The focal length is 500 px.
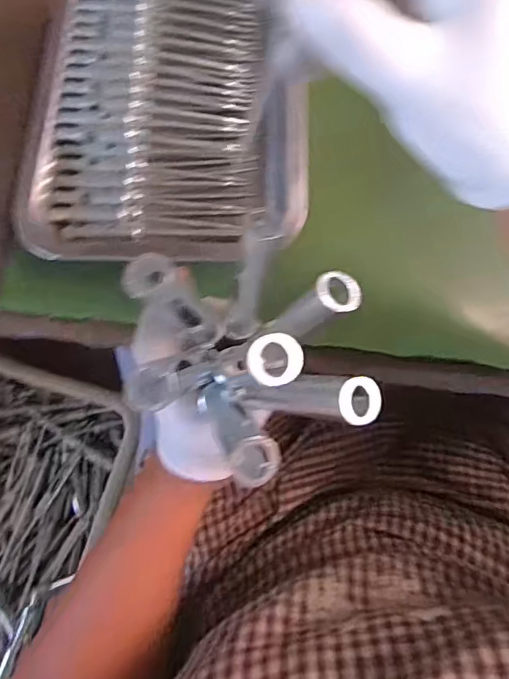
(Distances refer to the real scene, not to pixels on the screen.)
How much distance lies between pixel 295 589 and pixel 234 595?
0.115 meters

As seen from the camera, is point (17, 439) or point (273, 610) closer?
point (273, 610)

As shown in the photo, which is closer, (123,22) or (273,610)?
(273,610)

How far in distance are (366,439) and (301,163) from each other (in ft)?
0.902

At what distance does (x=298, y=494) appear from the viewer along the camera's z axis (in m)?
0.451

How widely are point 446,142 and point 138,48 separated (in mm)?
277

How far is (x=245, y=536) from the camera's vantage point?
436 mm

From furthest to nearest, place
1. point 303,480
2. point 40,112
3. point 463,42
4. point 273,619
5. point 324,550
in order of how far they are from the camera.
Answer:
point 303,480
point 324,550
point 40,112
point 273,619
point 463,42

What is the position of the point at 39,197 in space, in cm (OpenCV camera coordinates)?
(-14.3, -9.7, 32.7)

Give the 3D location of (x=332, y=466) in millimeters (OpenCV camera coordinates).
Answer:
(70, 105, 470)

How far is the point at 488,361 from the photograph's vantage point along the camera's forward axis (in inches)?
13.39

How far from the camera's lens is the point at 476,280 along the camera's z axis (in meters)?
0.345

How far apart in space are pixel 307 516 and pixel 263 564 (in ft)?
0.158

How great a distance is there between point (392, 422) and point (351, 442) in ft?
0.152

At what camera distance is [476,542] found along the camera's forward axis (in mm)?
391

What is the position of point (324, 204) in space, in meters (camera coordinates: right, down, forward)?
(0.054, -0.105, 0.363)

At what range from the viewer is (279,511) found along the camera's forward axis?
0.439 m

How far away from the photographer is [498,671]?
0.736 feet

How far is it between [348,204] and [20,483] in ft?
2.100

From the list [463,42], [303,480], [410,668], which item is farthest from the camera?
[303,480]

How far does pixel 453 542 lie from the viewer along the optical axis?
0.390 metres

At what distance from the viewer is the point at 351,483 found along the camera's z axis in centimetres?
47.2

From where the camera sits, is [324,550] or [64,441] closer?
[324,550]
